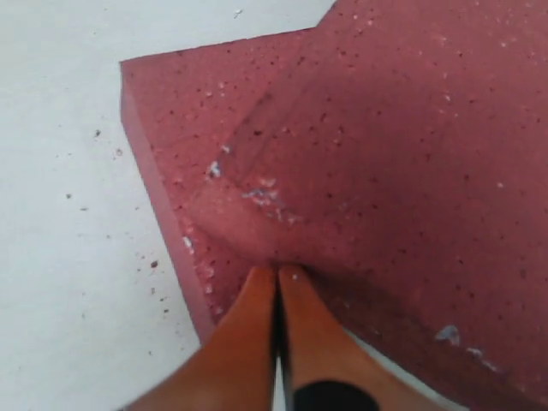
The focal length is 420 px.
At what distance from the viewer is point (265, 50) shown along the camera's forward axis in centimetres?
17.2

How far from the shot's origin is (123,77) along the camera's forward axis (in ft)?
0.50

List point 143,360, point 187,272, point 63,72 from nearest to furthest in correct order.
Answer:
point 187,272, point 143,360, point 63,72

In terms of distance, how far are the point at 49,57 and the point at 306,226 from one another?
155 millimetres

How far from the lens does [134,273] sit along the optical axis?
6.97 inches

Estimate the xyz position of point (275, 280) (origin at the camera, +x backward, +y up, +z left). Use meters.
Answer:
(-0.105, -0.023, -0.001)

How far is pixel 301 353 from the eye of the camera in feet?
0.24

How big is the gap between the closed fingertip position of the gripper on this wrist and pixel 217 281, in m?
0.03

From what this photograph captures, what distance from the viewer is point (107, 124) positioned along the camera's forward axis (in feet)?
0.64

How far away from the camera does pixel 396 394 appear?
0.199 feet

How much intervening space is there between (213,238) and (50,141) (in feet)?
0.31

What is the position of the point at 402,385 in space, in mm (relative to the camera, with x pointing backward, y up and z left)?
(-64, -30, -19)

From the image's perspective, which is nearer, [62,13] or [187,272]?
[187,272]

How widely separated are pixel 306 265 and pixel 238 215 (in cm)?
2.4

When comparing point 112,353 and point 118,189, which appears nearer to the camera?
point 112,353

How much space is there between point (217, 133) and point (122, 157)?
6.1 cm

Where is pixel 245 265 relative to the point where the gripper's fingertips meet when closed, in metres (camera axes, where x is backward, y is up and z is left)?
(-0.019, 0.006, 0.011)

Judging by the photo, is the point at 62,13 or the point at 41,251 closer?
the point at 41,251

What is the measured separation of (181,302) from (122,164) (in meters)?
0.07

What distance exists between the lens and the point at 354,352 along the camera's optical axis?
0.07 meters

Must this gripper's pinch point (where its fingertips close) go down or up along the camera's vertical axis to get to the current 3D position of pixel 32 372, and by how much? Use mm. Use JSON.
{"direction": "down", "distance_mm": 36}

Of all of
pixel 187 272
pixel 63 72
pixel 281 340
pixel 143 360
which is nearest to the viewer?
pixel 281 340

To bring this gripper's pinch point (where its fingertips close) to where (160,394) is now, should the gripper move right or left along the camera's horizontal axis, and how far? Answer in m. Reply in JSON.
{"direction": "left", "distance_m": 0.018}

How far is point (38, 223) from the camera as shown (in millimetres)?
172

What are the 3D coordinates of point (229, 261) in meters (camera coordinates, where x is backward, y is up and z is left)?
(-0.138, -0.025, 0.014)

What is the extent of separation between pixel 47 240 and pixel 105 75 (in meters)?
0.08

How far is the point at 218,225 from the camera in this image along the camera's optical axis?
0.13 meters
